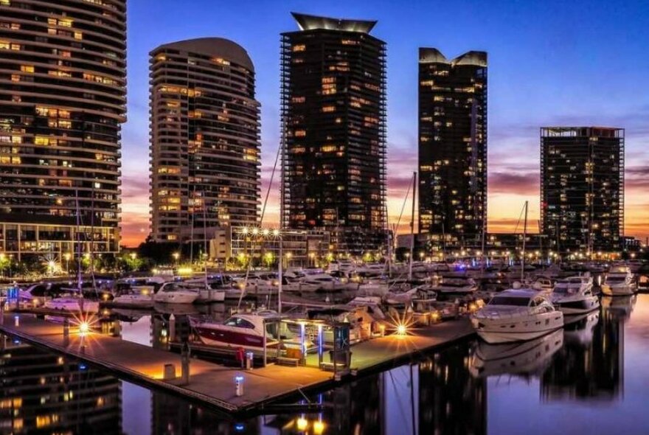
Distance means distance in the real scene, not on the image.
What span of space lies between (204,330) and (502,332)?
52.2 ft

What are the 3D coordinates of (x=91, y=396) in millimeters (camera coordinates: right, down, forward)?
(-8479, 6496, 21781)

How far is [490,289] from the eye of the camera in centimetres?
7500

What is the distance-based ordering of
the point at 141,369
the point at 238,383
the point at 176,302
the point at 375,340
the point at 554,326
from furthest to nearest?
the point at 176,302
the point at 554,326
the point at 375,340
the point at 141,369
the point at 238,383

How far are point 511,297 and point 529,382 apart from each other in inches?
393

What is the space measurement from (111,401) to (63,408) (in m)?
1.58

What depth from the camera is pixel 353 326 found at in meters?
30.3

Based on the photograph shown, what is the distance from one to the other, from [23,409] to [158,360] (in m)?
5.81

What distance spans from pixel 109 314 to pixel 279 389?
115ft

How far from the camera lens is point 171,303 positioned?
58188mm

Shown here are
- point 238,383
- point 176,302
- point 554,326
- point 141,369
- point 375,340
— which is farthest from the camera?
point 176,302

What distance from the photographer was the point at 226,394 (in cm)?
1959

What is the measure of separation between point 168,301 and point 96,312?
1178 cm

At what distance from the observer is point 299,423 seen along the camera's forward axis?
60.5ft

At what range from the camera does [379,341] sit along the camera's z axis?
29859mm

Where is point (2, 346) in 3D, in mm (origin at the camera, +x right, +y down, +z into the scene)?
(-16978, 6787, 31625)

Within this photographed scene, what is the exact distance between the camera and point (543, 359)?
1198 inches

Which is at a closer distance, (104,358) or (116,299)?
(104,358)

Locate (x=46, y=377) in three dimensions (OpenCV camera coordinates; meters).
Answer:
(-11.36, 6.56, 24.53)

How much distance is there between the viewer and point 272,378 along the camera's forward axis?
71.4ft

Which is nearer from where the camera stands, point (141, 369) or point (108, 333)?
point (141, 369)

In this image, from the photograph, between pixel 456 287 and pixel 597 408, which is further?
pixel 456 287

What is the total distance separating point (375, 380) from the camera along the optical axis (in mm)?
23766
